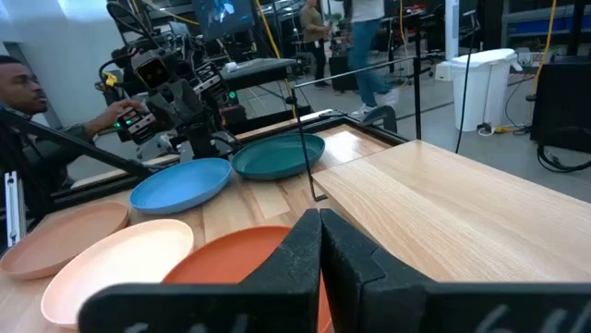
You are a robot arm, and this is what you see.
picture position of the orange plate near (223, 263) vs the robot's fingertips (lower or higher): lower
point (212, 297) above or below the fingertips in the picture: below
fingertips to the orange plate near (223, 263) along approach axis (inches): 9
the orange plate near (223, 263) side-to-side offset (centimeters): 10 left
